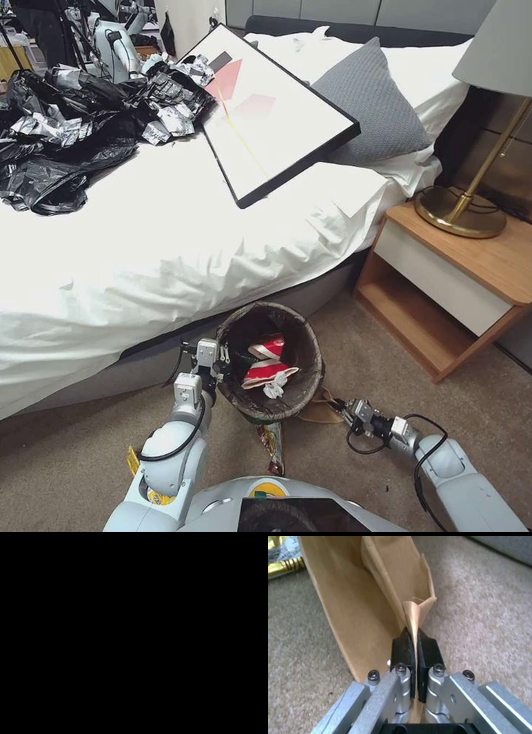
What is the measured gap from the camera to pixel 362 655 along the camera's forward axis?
0.517ft

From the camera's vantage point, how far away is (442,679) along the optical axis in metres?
0.087

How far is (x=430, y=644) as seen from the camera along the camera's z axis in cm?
11.2

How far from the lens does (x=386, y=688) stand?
0.244 feet
